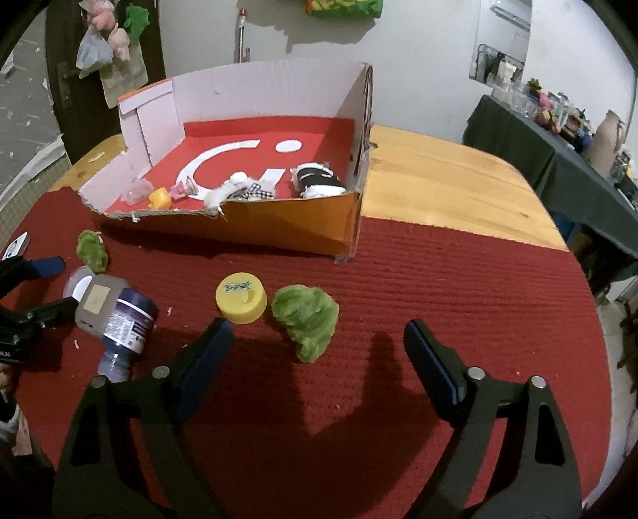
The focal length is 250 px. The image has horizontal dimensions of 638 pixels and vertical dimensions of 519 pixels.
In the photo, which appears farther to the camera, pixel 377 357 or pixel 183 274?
pixel 183 274

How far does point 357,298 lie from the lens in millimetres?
149

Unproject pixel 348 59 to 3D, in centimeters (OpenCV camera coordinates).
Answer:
(15.2, -93.6, 90.3)

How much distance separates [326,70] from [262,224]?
22.7 cm

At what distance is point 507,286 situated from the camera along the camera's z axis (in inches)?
6.01

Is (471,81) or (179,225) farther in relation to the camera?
(471,81)

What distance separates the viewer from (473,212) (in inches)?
8.63

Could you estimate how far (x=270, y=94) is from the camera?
0.878ft

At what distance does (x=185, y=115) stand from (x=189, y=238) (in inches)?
9.67

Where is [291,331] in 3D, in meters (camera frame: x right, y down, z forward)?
(-0.013, 0.038, 0.118)

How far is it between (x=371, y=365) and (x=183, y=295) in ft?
0.414

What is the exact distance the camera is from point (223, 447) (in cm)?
8.9

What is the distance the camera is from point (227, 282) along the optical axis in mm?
140

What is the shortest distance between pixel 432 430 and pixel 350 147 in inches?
11.36

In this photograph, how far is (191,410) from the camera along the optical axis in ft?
0.203

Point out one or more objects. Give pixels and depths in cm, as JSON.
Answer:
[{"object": "cardboard box", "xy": [279, 224], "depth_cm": 13.7}, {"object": "green tuft", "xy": [307, 315], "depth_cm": 11.5}, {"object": "purple bottle", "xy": [128, 323], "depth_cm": 10.6}]

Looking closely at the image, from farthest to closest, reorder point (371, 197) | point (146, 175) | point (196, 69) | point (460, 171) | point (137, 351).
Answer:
point (196, 69) → point (460, 171) → point (146, 175) → point (371, 197) → point (137, 351)

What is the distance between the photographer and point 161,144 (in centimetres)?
27.4
